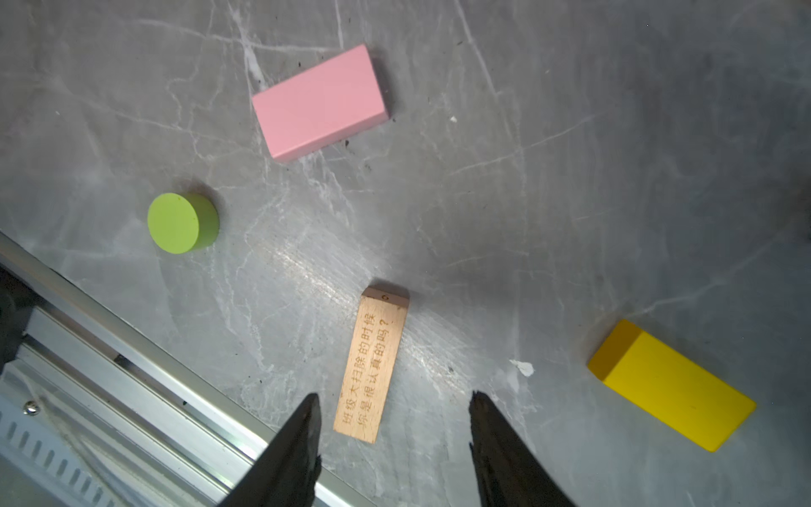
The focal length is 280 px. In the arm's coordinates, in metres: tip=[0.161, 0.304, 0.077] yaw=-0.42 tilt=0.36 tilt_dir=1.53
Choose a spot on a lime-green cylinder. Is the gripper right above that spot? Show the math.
Lime-green cylinder: pixel (182, 223)
Spot straight below the gripper: (409, 325)
Gap right in the image ~ -0.118 m
Gap up in the image ~ 0.054 m
Image right, in the arm's axes = (cos(yaw), sin(yaw)) = (cos(-0.42), sin(-0.42)) = (0.913, -0.408)
Image up, in the arm's axes = (-sin(yaw), cos(yaw)) = (0.408, 0.913)
Move = gap right * image right + gap up * image up = -0.118 * (0.913, -0.408) + 0.054 * (0.408, 0.913) = (-0.086, 0.097) m
Target = tip + move = (0.161, 0.304) + (-0.086, 0.097) = (0.075, 0.401) m
Distance to move = sqrt((-0.086)**2 + 0.097**2) = 0.130 m
Lined up (within 0.02 m)? 0.130 >= 0.02, so no
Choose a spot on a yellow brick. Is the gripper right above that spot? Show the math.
Yellow brick: pixel (672, 385)
Spot straight below the gripper: (409, 325)
Gap right in the image ~ 0.123 m
Gap up in the image ~ -0.015 m
Image right, in the arm's axes = (cos(yaw), sin(yaw)) = (cos(-0.42), sin(-0.42)) = (0.913, -0.408)
Image up, in the arm's axes = (-sin(yaw), cos(yaw)) = (0.408, 0.913)
Move = gap right * image right + gap up * image up = 0.123 * (0.913, -0.408) + (-0.015) * (0.408, 0.913) = (0.106, -0.064) m
Target = tip + move = (0.161, 0.304) + (0.106, -0.064) = (0.267, 0.240) m
Distance to move = sqrt(0.106**2 + (-0.064)**2) = 0.124 m
Lined up (within 0.02 m)? 0.124 >= 0.02, so no
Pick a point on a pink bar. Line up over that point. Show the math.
Pink bar: pixel (320, 102)
Spot straight below the gripper: (409, 325)
Gap right in the image ~ -0.041 m
Gap up in the image ~ 0.107 m
Image right, in the arm's axes = (cos(yaw), sin(yaw)) = (cos(-0.42), sin(-0.42)) = (0.913, -0.408)
Image up, in the arm's axes = (-sin(yaw), cos(yaw)) = (0.408, 0.913)
Move = gap right * image right + gap up * image up = -0.041 * (0.913, -0.408) + 0.107 * (0.408, 0.913) = (0.006, 0.114) m
Target = tip + move = (0.161, 0.304) + (0.006, 0.114) = (0.167, 0.418) m
Distance to move = sqrt(0.006**2 + 0.114**2) = 0.114 m
Lined up before moving (within 0.02 m)? 0.114 >= 0.02, so no
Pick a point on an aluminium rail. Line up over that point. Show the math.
Aluminium rail: pixel (131, 351)
Spot straight below the gripper: (409, 325)
Gap right in the image ~ -0.180 m
Gap up in the image ~ -0.024 m
Image right, in the arm's axes = (cos(yaw), sin(yaw)) = (cos(-0.42), sin(-0.42)) = (0.913, -0.408)
Image up, in the arm's axes = (-sin(yaw), cos(yaw)) = (0.408, 0.913)
Move = gap right * image right + gap up * image up = -0.180 * (0.913, -0.408) + (-0.024) * (0.408, 0.913) = (-0.174, 0.052) m
Target = tip + move = (0.161, 0.304) + (-0.174, 0.052) = (-0.013, 0.356) m
Distance to move = sqrt((-0.174)**2 + 0.052**2) = 0.182 m
Lined up before moving (within 0.02 m)? 0.182 >= 0.02, so no
